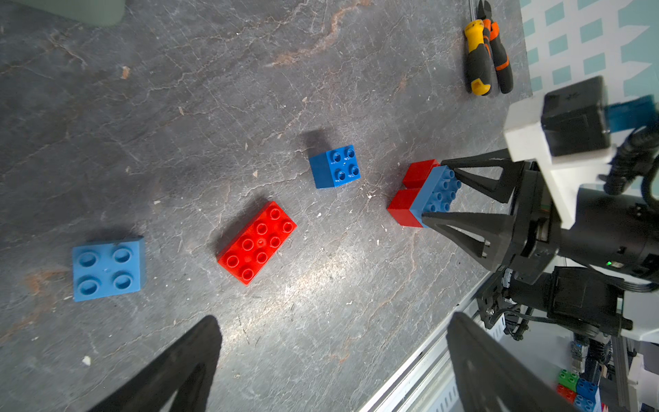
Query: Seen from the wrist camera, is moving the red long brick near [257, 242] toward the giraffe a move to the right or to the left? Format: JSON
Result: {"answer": "right"}
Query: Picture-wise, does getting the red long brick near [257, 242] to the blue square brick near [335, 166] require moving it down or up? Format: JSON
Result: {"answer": "up"}
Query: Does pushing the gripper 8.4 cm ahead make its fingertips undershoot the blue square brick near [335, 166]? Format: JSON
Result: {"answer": true}
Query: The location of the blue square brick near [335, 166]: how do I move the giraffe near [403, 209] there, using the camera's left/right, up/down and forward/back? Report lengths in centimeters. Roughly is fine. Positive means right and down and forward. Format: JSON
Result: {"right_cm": -8, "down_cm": -4, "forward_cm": -6}
